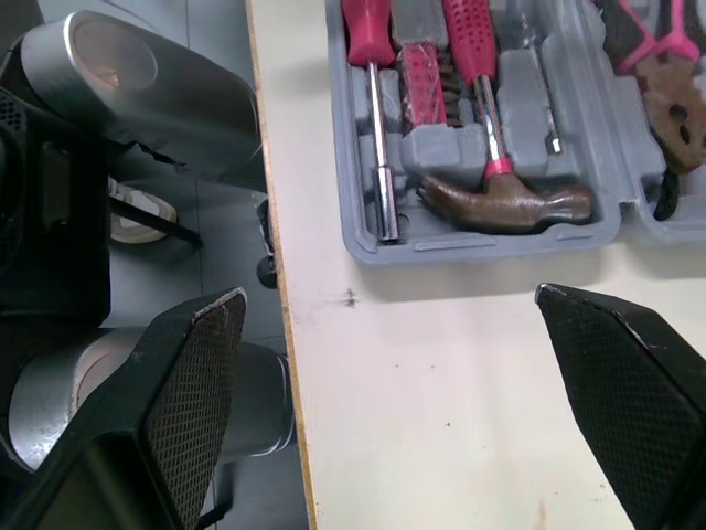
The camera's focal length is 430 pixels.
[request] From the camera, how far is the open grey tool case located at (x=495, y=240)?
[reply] 181 millimetres
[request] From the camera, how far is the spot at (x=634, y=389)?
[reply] 69 millimetres
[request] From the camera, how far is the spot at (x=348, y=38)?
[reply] 214 millimetres
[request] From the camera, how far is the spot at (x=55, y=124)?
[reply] 262 millimetres
